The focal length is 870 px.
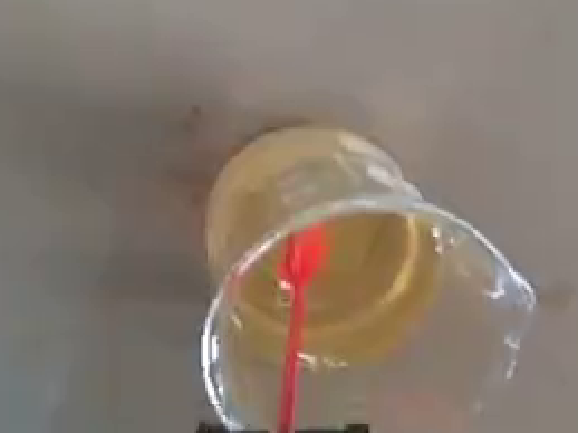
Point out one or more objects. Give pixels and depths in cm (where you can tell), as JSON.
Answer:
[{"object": "solution", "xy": [355, 282], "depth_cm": 28.4}, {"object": "thin red rod", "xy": [286, 367]}]

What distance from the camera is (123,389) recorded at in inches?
12.10

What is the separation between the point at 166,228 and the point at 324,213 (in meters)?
0.10

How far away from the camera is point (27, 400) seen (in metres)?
0.30

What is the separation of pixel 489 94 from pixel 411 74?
0.093ft

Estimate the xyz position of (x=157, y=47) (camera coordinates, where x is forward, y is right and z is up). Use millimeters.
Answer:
(270, -41, 52)

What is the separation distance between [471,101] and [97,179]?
126 millimetres

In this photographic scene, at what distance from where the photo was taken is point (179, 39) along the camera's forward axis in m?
0.27

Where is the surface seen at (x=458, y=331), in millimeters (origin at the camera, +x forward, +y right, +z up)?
(241, 48, -32)

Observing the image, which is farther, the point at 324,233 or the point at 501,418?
the point at 501,418

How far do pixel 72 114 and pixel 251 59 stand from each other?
0.06 meters

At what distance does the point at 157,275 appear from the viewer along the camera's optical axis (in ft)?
0.97

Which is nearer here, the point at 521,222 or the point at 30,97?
the point at 30,97

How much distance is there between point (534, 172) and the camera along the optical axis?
0.30m

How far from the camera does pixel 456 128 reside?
0.949ft

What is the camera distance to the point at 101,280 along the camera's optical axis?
0.29 meters

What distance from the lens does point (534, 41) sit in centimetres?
28.3

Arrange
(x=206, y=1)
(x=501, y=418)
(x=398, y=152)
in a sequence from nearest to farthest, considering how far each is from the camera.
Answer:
1. (x=206, y=1)
2. (x=398, y=152)
3. (x=501, y=418)
